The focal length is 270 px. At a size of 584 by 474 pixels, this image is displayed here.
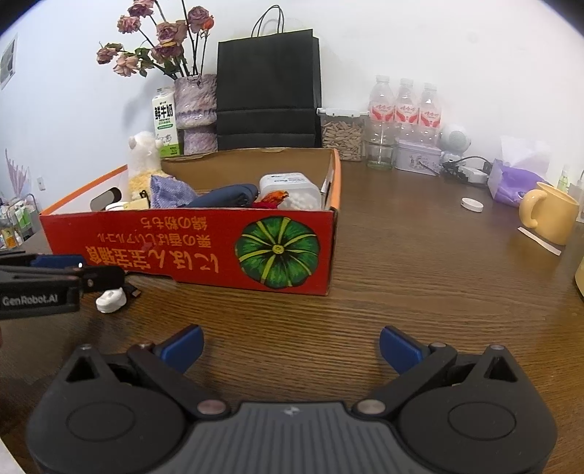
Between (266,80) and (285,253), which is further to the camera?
(266,80)

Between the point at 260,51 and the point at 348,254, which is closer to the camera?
the point at 348,254

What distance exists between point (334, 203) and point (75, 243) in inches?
10.11

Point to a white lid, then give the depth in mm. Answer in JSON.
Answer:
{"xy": [472, 204], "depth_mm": 366}

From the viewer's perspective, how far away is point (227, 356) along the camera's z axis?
0.16 metres

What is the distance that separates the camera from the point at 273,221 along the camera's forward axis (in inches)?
6.85

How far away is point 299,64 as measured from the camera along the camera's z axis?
0.49 meters

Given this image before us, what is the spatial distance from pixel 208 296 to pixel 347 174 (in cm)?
39.0

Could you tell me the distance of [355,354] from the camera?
162mm

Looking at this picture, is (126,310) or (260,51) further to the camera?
(260,51)

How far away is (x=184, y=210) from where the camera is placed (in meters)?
0.18

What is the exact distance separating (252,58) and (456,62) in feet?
1.72

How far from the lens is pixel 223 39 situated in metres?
0.56

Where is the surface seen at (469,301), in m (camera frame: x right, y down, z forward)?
(0.152, 0.033, 0.196)

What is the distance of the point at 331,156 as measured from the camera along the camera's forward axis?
0.35 metres

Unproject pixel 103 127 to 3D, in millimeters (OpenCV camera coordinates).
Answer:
(-763, -548, 794)

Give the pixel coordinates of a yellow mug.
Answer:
[549, 213]

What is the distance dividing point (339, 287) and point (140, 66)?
75.2cm

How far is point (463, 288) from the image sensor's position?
0.687 feet
